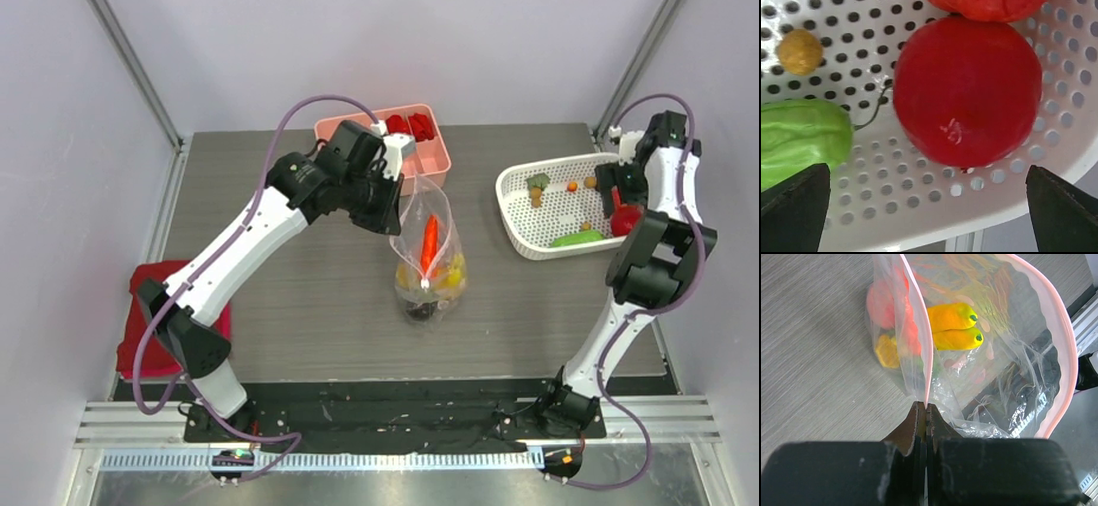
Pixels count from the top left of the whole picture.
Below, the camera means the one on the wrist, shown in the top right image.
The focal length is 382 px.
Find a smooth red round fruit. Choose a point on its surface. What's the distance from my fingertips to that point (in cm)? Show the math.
Where the fingertips would meet: at (926, 171), depth ≈ 14.9 cm
Smooth red round fruit: at (968, 90), depth ≈ 16.6 cm
Ahead = object depth - fingertip depth = 16.6 - 14.9 = 1.7 cm
Right of the fingertips ≈ 1.8 cm
Down from the fingertips ≈ -3.3 cm
Total distance = sqrt(ahead^2 + right^2 + down^2) = sqrt(1.7^2 + 1.8^2 + (-3.3)^2) = 4.1 cm
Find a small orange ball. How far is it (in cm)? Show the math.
Pixel: (800, 51)
Edge pixels: (783, 37), (816, 69)
Apparent span = sqrt((816 - 783)^2 + (69 - 37)^2) = 46 px
True span ≈ 2.3 cm
Distance = focal length * true span / apparent span = 382 * 2.3 / 46 = 19.1 cm
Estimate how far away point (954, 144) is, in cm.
17.3
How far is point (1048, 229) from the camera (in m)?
0.120
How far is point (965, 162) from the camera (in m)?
0.182
